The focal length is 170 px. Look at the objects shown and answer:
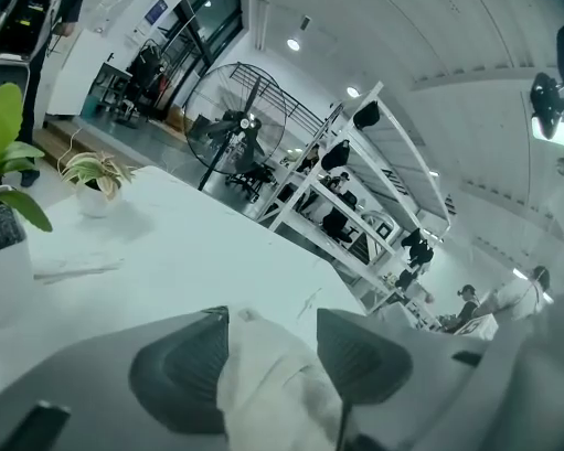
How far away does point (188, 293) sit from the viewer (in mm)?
165

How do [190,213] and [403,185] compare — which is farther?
[403,185]

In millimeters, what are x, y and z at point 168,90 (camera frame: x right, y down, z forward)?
(-3065, -3782, 3290)

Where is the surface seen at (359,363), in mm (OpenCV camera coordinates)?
(34, 59, 56)

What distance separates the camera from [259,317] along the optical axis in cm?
20.7

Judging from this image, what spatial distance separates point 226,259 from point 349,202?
3095mm

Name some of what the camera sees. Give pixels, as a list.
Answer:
- towel (273, 393)

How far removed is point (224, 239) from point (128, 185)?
212 millimetres

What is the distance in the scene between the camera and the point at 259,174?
98.90 inches

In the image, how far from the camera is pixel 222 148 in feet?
3.667

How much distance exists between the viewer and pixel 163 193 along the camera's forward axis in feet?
0.976

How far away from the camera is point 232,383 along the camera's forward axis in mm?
110

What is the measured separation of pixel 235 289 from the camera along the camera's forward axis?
225 mm

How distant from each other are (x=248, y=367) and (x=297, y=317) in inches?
5.59

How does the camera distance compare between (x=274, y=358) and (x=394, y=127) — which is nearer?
(x=274, y=358)

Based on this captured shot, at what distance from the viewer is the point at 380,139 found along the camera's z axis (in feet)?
5.013

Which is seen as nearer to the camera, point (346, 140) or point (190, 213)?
point (190, 213)

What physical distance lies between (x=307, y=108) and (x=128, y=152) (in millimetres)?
6527
